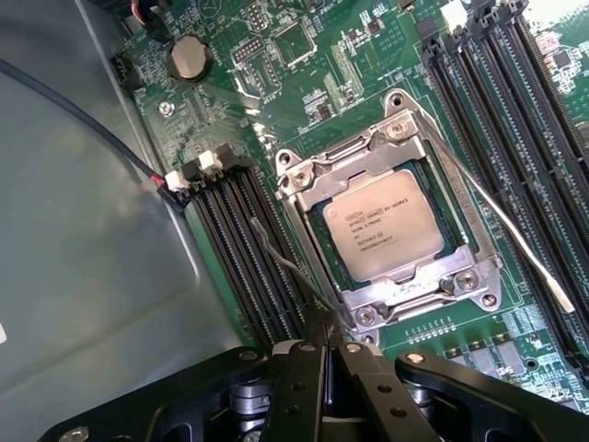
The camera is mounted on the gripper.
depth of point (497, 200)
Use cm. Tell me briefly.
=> Somewhere near 14.6 cm.
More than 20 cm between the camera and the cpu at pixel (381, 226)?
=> No
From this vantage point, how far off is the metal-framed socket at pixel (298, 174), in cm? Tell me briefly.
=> Roughly 16.6 cm.
